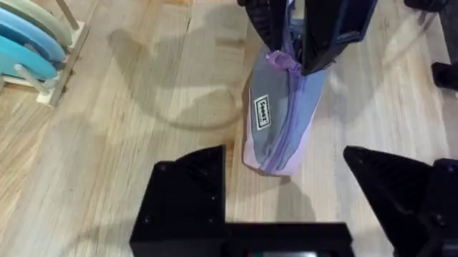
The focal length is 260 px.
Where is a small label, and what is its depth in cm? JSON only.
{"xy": [261, 102], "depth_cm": 29.2}
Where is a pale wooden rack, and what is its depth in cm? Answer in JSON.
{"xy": [50, 88], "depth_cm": 31.5}
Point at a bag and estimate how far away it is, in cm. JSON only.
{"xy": [285, 92], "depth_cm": 26.5}
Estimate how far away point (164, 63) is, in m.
0.368
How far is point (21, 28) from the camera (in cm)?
25.0
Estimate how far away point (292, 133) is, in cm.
26.6
